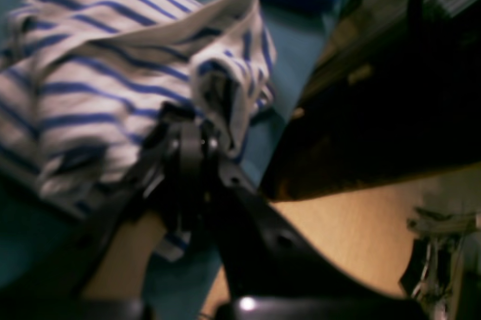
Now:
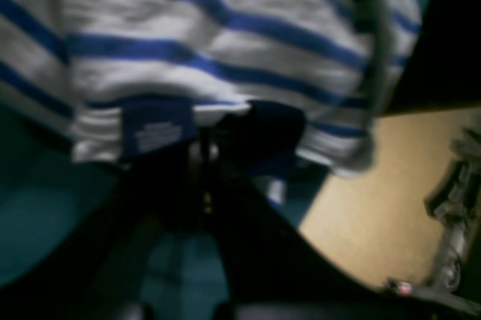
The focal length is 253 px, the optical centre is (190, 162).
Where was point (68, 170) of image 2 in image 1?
[27, 222]
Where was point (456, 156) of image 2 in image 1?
[416, 236]
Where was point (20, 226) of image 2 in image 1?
out of view
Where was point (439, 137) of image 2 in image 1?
[394, 218]
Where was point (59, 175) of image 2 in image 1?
[19, 225]
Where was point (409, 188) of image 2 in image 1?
[381, 269]
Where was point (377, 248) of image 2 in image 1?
out of view
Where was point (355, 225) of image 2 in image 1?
hidden
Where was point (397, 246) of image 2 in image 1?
out of view
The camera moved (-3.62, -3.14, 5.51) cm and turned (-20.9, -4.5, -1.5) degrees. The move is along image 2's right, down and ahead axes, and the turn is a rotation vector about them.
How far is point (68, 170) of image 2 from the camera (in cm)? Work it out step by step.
Same point in image 1: (27, 222)
Lens distortion: small
Without the rotation = (27, 222) rotated by (20.9, 4.5, 1.5) degrees = (56, 124)
Disparity in y = 124 - 170 = -46 px
Pixels from centre = 124 - 162 = -38 px
Depth = (focal length * move down - pixels from centre * move ahead) / disparity = (253 * (-3.14) - (-38) * 5.51) / (-46) = (-794.42 - (-209.38)) / (-46) = -585.04 / (-46) = 12.7 cm
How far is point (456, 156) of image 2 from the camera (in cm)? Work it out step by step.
Same point in image 1: (416, 236)
Lens distortion: too large to triangulate
Depth ≈ 135.8 cm
